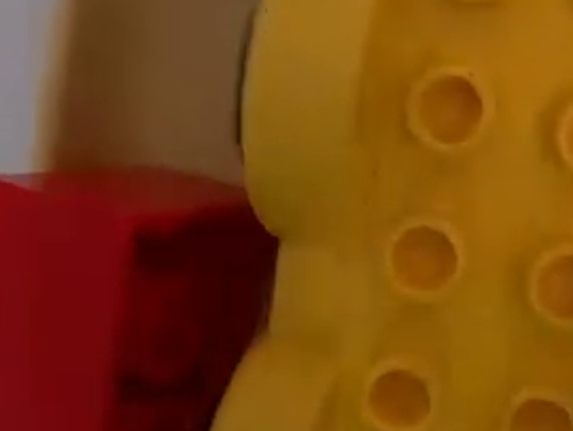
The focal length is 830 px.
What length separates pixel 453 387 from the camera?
0.089 metres

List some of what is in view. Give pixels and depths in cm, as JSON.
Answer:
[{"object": "red block", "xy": [32, 398], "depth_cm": 9.9}]

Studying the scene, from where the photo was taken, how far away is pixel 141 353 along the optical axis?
0.096 m

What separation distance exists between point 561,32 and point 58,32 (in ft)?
0.219

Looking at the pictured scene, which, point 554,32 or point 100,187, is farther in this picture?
point 100,187

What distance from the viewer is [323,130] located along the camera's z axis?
0.280 ft

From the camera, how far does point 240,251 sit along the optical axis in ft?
0.352

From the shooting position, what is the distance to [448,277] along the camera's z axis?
87 millimetres

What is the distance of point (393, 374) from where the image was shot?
0.300ft

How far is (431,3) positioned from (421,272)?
0.093 feet

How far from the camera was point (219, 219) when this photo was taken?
0.103 metres

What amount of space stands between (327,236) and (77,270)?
0.027 metres

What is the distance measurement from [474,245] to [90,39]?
0.201 ft

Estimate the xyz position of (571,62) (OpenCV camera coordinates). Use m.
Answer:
(0.029, -0.015, 0.080)

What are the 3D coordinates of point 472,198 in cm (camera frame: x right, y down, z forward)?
(2.0, -0.2, 8.6)

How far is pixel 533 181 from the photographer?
0.083m
